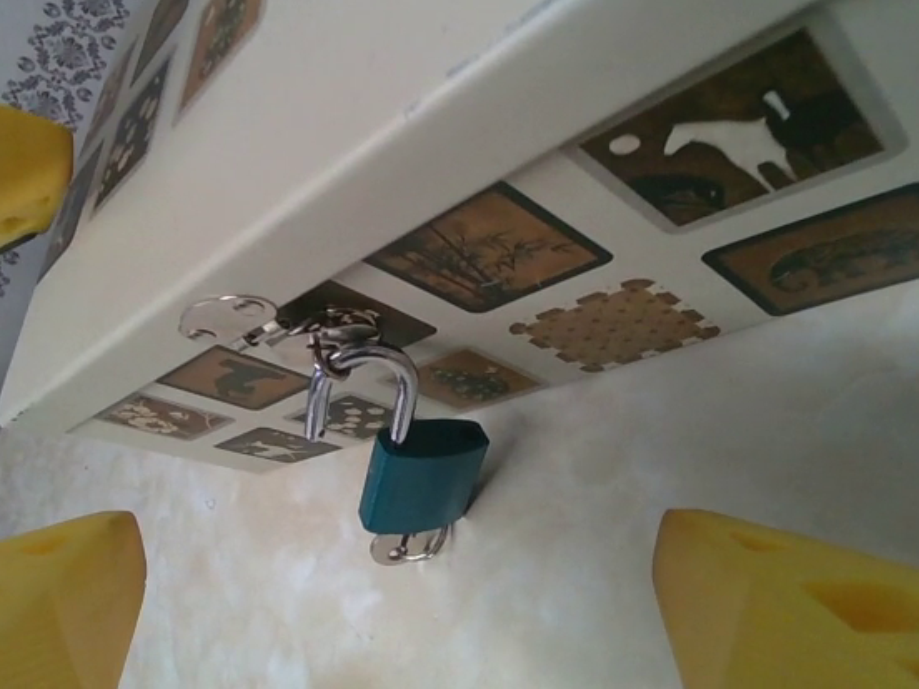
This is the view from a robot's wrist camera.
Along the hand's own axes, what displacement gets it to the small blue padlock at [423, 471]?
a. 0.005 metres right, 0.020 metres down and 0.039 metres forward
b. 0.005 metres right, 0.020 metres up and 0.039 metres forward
a
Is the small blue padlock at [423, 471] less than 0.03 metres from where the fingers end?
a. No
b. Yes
a
